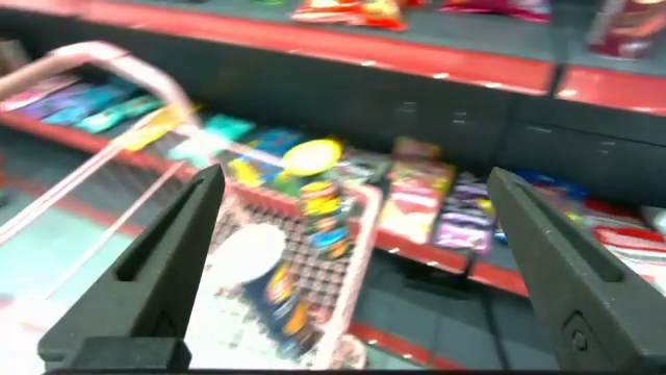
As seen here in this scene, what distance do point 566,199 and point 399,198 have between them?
37.8cm

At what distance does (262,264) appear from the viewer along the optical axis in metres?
0.345

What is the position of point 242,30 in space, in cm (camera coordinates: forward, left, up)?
(57.7, 15.5, 28.2)

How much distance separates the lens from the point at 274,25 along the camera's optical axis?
1.804 ft

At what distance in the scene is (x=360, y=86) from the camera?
2.878 feet

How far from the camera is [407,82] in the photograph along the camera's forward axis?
32.23 inches

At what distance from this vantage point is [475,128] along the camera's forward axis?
829 mm

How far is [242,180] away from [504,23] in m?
0.652

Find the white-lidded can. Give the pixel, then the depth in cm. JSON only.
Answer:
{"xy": [264, 281], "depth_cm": 34.8}

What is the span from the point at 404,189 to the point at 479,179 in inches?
8.08

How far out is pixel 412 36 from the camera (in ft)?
1.545

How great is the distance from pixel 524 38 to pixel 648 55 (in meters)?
0.139

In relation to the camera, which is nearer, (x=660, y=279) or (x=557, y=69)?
(x=557, y=69)

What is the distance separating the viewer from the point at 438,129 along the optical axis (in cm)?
87.1

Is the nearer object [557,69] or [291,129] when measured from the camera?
[557,69]

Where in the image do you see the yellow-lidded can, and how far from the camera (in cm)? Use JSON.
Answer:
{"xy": [319, 208], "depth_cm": 50.0}

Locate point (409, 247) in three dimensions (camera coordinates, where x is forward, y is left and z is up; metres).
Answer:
(0.744, -0.169, -0.117)

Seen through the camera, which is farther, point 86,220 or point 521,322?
point 86,220

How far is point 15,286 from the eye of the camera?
52.85 inches
